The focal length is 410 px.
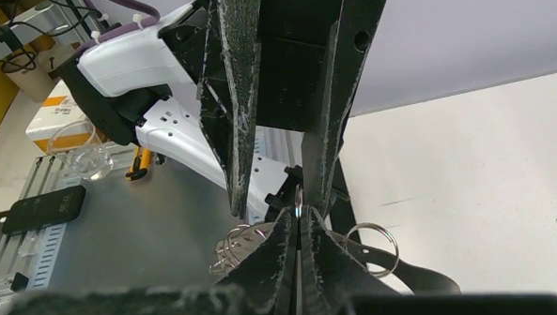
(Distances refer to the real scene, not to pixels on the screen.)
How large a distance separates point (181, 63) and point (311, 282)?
1.041ft

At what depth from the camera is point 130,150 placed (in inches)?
32.51

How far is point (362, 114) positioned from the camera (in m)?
0.78

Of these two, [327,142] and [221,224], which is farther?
[221,224]

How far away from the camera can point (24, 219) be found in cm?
75.0

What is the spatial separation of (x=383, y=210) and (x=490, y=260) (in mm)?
161

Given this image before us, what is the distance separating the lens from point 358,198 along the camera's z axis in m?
0.63

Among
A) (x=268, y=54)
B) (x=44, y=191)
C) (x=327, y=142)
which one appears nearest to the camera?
(x=327, y=142)

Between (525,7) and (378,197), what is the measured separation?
1.372 feet

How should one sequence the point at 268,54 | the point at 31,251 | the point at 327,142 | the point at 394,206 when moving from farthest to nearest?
the point at 31,251
the point at 394,206
the point at 268,54
the point at 327,142

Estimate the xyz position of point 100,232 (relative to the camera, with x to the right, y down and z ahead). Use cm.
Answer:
(-30.2, 12.9, 70.3)

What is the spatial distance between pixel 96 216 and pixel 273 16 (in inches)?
25.58

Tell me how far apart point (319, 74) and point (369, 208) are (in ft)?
1.48

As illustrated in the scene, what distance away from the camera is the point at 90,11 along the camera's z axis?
0.59 meters

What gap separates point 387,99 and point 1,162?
2.12 metres

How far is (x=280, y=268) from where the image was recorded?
89mm

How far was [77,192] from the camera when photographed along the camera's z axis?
757 mm

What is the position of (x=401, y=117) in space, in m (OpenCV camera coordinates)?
(0.225, -0.073, 0.727)

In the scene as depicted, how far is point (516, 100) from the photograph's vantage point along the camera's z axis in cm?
69.3

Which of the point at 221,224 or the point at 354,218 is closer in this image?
the point at 354,218

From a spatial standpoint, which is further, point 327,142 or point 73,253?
point 73,253

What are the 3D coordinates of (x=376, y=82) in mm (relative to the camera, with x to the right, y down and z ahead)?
(184, -140, 752)

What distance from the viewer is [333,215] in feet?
2.04
